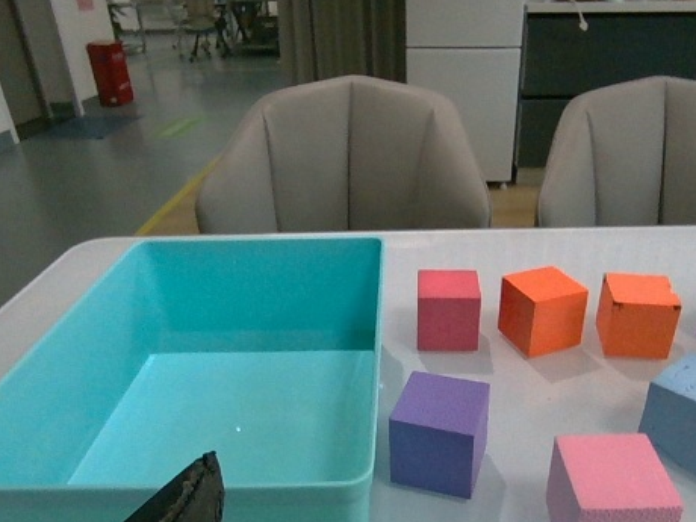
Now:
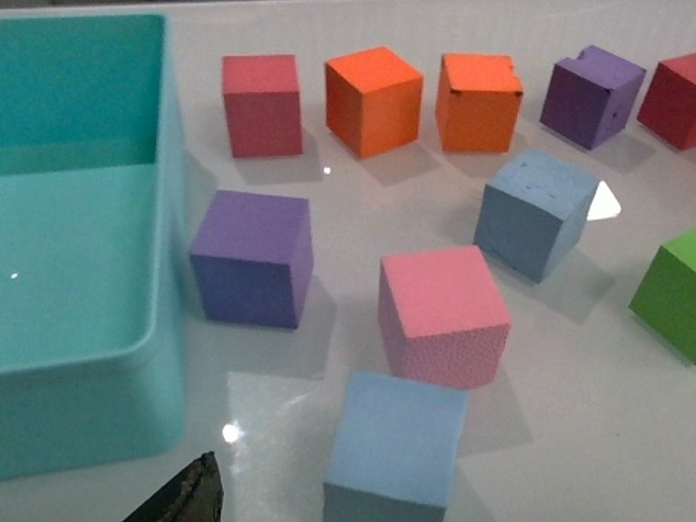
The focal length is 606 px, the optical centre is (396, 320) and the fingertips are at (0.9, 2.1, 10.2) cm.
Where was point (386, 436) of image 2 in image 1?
out of view
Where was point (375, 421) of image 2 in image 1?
out of view
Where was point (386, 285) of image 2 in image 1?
[559, 460]
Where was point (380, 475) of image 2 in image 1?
out of view
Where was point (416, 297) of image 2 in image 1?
[589, 473]
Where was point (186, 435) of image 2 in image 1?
out of view
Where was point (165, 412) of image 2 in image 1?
out of view
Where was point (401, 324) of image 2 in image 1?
[575, 496]
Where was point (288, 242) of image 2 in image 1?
[473, 417]
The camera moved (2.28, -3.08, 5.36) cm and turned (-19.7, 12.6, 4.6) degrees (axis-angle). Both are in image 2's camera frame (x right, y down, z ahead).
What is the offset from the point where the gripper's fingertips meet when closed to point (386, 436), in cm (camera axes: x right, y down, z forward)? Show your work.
Match in image 1: out of view, so can't triangulate
Depth by eye ≈ 27.4 cm
Right of the camera = (x − centre x) × depth ÷ focal length = (386 − 396) × 27.4 ÷ 606 = -0.5 cm
Down from the camera = (y − centre y) × depth ÷ focal length = (436 − 320) × 27.4 ÷ 606 = 5.2 cm
Offset = (right, down, depth) − fingertips = (-0.5, 5.2, 27.4) − (0.9, 2.1, 10.2) = (-1.4, 3.1, 17.2) cm
Would closing now pinch that exact spot? no
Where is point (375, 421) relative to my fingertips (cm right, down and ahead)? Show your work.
Match in image 1: out of view, so can't triangulate
Depth by eye ≈ 27.9 cm
Right of the camera = (x − centre x) × depth ÷ focal length = (375 − 396) × 27.9 ÷ 606 = -1.0 cm
Down from the camera = (y − centre y) × depth ÷ focal length = (421 − 320) × 27.9 ÷ 606 = 4.6 cm
Offset = (right, down, depth) − fingertips = (-1.0, 4.6, 27.9) − (0.9, 2.1, 10.2) = (-1.9, 2.5, 17.7) cm
Would closing now pinch that exact spot? no
